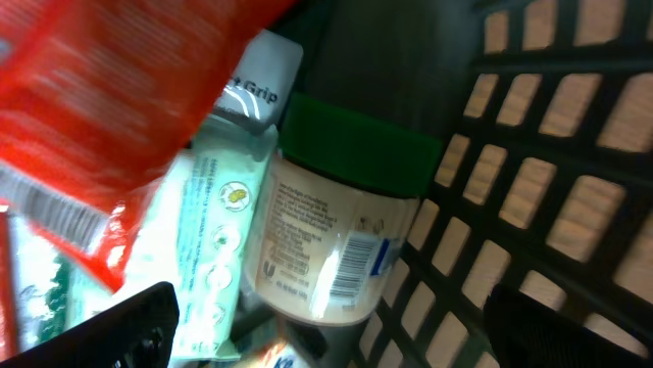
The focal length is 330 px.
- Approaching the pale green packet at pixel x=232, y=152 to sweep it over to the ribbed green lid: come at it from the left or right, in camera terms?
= left
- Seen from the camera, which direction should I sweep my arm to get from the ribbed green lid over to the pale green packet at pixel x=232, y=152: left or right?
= left
